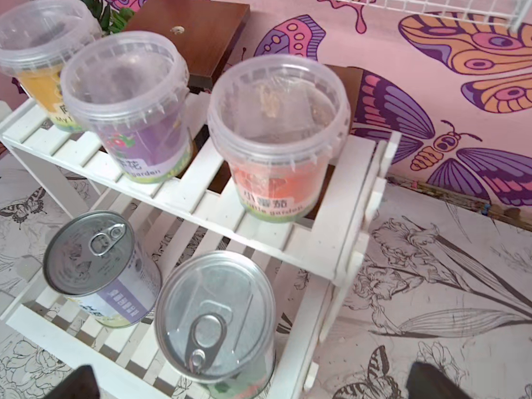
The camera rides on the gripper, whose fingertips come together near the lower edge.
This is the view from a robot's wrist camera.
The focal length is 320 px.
How far in front of the end effector tip, along its axis, is the pale-labelled can at (97, 267)? Answer in inches. Number only. 5.9
Identify whether the pale-labelled can at (97, 267) is left or right of the gripper in the image. left
